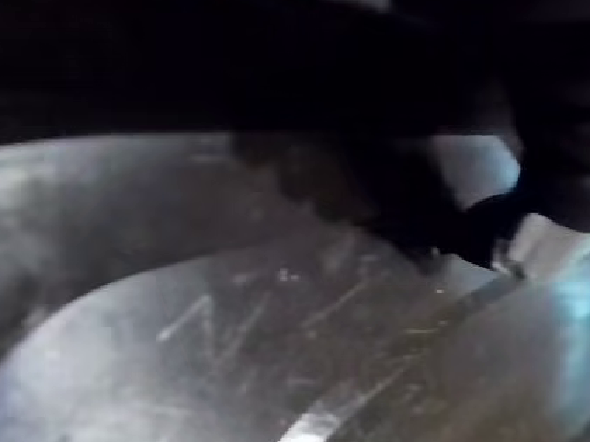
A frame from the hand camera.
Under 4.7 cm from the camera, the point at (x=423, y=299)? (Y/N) N
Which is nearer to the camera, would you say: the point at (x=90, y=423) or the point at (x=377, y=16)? The point at (x=90, y=423) is nearer.
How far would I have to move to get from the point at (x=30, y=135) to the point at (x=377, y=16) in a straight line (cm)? Around 6.6 cm.
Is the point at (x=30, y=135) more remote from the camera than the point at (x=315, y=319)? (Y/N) N
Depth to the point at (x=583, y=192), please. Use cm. About 7.0 cm from the camera.
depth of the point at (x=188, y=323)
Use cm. That's 7.8 cm.
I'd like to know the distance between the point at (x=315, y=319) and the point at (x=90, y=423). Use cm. The distance is about 4.5 cm.
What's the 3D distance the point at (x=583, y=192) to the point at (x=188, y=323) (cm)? About 7.0 cm, straight-line.
